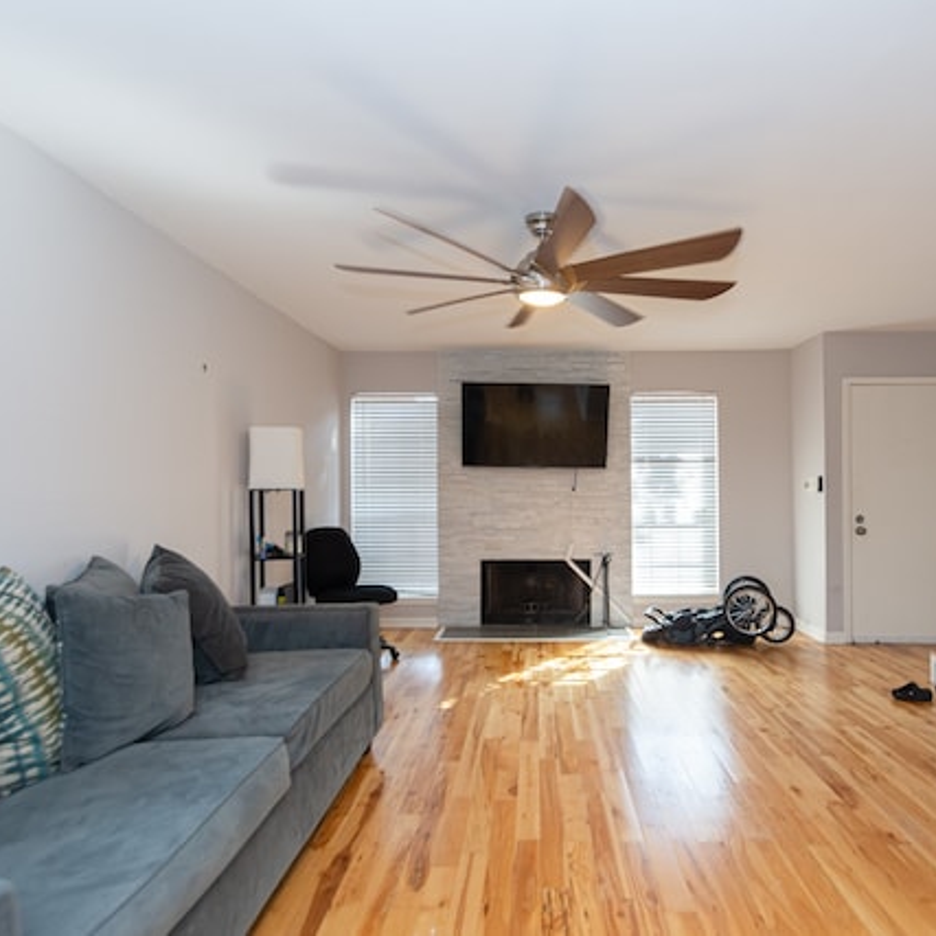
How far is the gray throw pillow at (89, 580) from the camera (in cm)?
254.1
